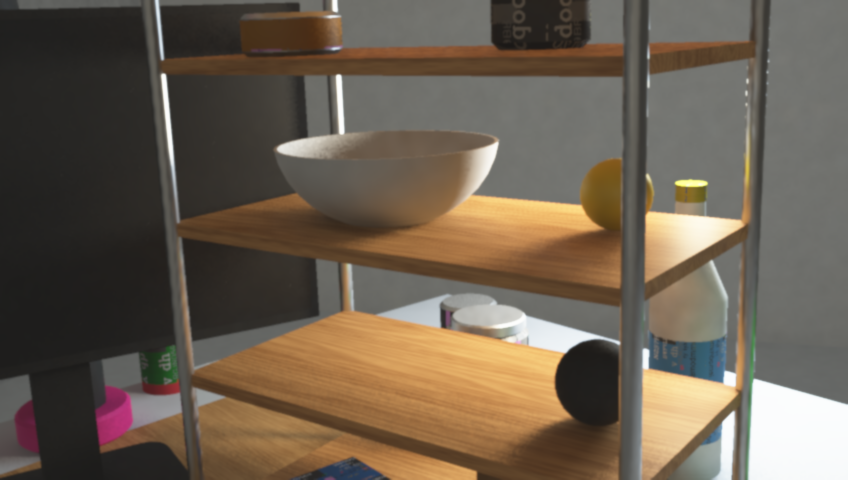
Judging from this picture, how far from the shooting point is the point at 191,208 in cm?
96.7

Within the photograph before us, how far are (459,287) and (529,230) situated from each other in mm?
3674

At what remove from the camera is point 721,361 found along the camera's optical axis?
3.102ft

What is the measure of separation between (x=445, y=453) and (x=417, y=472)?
0.281 meters

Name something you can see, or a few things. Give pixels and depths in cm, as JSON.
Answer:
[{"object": "bowl", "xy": [387, 179], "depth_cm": 73.3}, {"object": "ball", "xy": [590, 382], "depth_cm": 70.0}]

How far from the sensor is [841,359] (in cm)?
380.2

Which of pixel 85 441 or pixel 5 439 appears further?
pixel 5 439

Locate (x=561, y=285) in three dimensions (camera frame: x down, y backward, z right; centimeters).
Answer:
(3.0, -61.7, 9.0)

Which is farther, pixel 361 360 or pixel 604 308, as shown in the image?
pixel 604 308

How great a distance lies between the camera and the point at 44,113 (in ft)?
2.885

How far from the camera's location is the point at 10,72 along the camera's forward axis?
0.859m

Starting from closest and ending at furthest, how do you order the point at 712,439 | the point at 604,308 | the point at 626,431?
the point at 626,431 < the point at 712,439 < the point at 604,308

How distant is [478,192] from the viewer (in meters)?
4.292

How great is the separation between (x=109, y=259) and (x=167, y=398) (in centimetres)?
35.3

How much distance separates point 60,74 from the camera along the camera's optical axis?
881mm

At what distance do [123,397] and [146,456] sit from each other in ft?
0.420

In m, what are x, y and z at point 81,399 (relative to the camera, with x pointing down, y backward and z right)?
(0.160, -0.954, -0.345)

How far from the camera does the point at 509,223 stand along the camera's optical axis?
79.0cm
